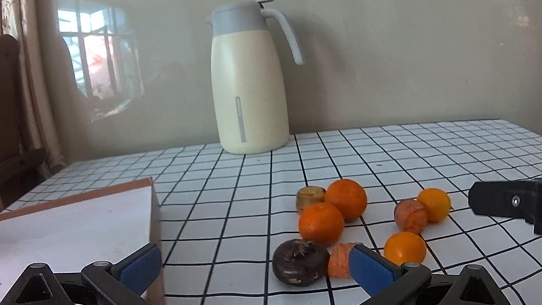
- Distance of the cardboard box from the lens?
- About 0.300 meters.
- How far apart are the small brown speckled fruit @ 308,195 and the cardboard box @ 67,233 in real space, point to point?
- About 0.292 meters.
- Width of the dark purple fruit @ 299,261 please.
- About 0.041 meters.
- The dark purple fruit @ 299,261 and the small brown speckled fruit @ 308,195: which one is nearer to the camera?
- The dark purple fruit.
